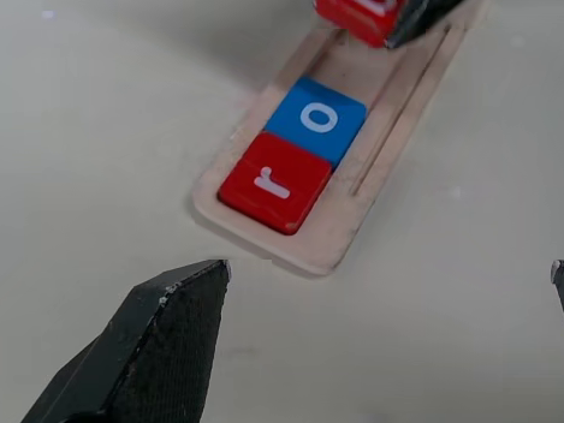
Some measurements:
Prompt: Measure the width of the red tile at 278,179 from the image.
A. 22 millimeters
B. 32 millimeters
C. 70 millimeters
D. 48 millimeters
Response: B

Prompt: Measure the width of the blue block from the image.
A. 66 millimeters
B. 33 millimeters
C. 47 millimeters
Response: B

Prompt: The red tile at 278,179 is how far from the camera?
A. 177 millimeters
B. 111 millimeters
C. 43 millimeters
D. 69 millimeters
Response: A

